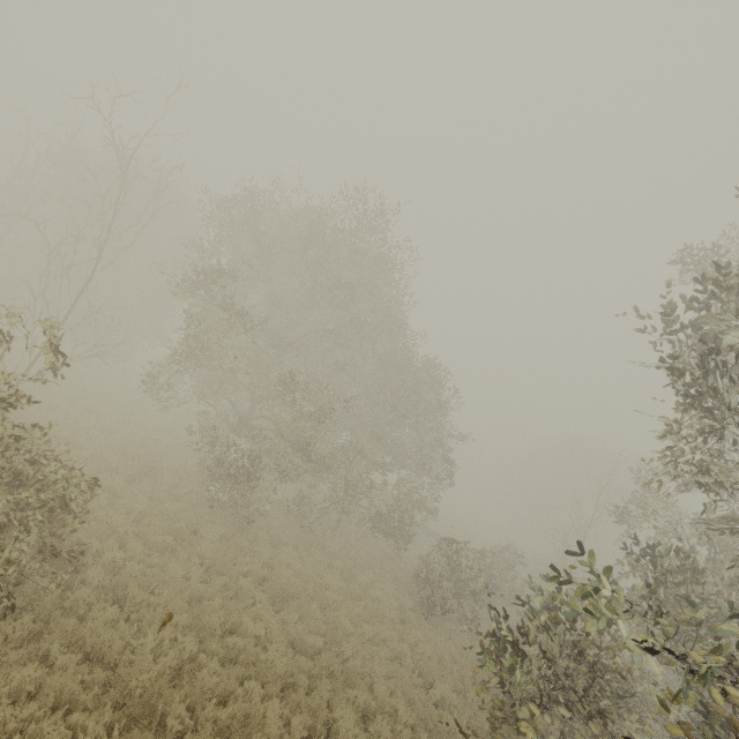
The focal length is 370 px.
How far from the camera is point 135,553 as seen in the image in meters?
10.7

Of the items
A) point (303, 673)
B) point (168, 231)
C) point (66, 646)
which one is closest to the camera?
point (66, 646)

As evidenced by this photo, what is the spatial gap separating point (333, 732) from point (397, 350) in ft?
46.2

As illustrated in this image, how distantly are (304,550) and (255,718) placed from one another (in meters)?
9.68

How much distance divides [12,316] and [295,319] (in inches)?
575

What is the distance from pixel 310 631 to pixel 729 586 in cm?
1129

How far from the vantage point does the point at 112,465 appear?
15.0 meters

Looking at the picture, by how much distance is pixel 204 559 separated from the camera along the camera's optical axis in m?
12.5

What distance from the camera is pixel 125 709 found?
6738 millimetres

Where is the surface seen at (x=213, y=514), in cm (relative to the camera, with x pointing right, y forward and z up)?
(-662, 1563, -613)

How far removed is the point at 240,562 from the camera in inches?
515

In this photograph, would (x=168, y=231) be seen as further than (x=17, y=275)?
Yes

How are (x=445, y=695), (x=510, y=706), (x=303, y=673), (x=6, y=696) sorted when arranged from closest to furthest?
(x=6, y=696)
(x=510, y=706)
(x=303, y=673)
(x=445, y=695)

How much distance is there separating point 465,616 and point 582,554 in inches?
601

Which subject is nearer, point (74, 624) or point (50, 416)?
point (74, 624)

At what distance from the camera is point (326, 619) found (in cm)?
1261

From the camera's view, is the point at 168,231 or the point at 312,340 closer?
the point at 312,340

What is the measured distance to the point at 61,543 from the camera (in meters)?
9.69
